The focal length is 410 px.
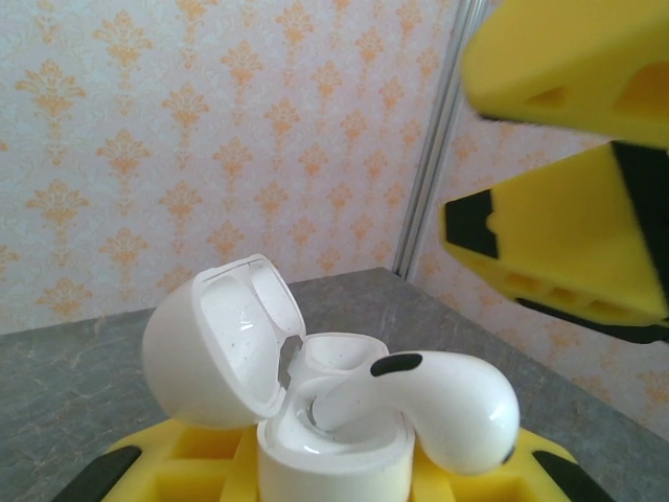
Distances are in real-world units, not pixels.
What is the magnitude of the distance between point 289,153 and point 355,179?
0.513ft

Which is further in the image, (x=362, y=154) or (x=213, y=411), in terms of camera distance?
(x=362, y=154)

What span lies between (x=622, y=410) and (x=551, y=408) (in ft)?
0.542

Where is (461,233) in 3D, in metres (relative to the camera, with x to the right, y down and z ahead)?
(0.039, -0.005, 0.120)

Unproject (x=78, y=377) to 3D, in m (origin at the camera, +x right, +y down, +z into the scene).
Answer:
(-0.274, 0.137, 0.445)

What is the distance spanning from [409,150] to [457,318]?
332 mm

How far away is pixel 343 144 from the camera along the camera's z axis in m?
0.696

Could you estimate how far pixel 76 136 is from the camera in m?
0.456

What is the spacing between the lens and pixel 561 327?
2.216 ft

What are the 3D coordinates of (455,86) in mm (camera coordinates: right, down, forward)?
(234, -308, 761)

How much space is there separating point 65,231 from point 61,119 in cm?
13.0

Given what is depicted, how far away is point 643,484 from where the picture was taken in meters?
0.451

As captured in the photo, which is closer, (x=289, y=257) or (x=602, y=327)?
(x=602, y=327)

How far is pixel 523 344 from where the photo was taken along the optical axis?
2.385ft

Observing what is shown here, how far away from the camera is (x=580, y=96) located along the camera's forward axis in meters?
0.060

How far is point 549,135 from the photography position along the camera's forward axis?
66.1 cm

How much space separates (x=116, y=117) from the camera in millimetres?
473

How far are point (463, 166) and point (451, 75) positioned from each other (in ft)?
0.553

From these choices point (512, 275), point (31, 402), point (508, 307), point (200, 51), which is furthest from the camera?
point (508, 307)

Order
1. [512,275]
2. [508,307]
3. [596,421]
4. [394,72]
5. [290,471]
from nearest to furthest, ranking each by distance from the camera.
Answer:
[290,471] < [512,275] < [596,421] < [394,72] < [508,307]

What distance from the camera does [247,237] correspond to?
65.0 cm

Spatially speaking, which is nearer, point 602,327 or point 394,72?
point 602,327

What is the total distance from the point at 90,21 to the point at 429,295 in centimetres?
66.4
